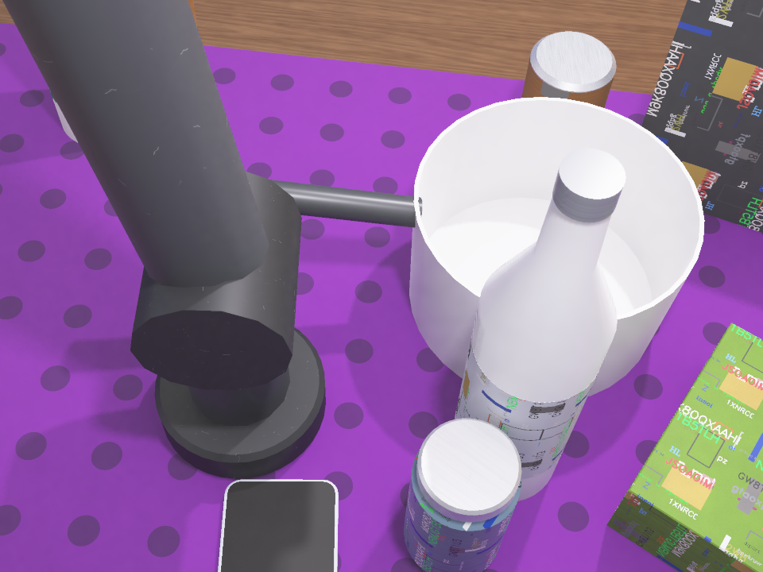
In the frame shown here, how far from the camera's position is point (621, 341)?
64.2cm

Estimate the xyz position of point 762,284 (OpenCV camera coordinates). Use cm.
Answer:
(30.6, -0.2, 77.0)

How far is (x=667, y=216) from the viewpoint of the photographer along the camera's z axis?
716mm

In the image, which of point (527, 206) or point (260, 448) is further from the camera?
point (527, 206)

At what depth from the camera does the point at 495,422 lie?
1.875ft

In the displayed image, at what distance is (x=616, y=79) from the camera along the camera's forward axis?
2.242 meters

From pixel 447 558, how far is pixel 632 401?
0.203 metres

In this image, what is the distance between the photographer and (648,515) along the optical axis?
0.608 m

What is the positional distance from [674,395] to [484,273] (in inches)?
6.72

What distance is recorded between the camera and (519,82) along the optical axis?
88.9 cm

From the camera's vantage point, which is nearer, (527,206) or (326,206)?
(326,206)

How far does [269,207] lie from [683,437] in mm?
306

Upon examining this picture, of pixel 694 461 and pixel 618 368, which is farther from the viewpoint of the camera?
pixel 618 368

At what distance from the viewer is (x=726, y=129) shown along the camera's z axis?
0.730 meters

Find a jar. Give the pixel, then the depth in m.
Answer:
(461, 496), 0.537 m

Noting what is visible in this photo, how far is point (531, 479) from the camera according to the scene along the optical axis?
2.073ft

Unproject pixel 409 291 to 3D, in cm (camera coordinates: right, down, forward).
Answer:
(2.2, 0.4, 74.7)

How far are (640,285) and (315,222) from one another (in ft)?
0.874
